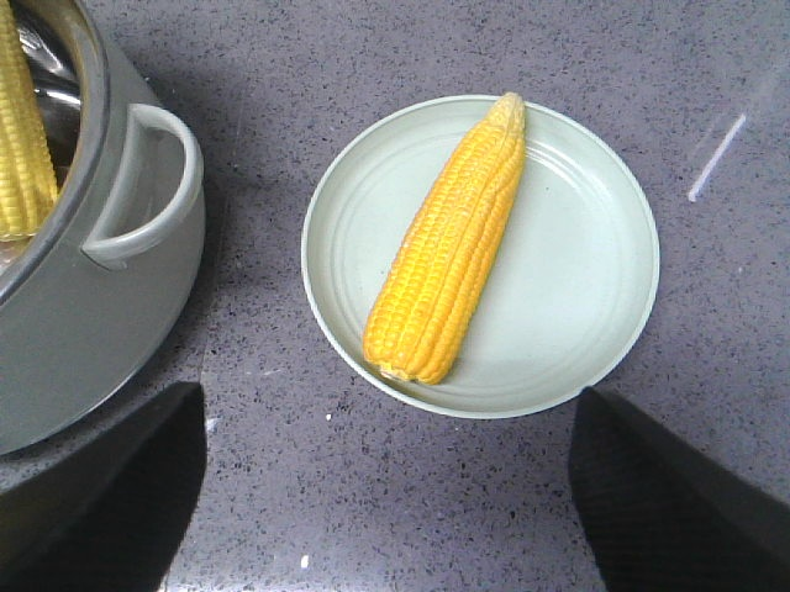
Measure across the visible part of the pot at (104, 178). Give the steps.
Actual span ≈ 17.7 cm
Edge pixels: (95, 406), (111, 40)
Span in pixels = √((111 − 95)² + (406 − 40)²) = 366 px
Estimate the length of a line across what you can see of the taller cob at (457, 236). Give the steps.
Actual span ≈ 4.6 cm
Edge pixels: (413, 219), (495, 251)
Span in pixels = √((495 − 413)² + (251 − 219)²) = 88 px
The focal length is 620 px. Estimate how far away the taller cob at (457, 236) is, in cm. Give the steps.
Distance from the camera = focal length × actual span / span in pixels = 620 × 4.6 / 88 = 32.4 cm
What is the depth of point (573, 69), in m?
0.420
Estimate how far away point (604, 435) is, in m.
0.110
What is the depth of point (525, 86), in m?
0.415
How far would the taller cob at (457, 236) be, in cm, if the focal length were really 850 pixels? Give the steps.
Distance from the camera = focal length × actual span / span in pixels = 850 × 4.6 / 88 = 44.4 cm
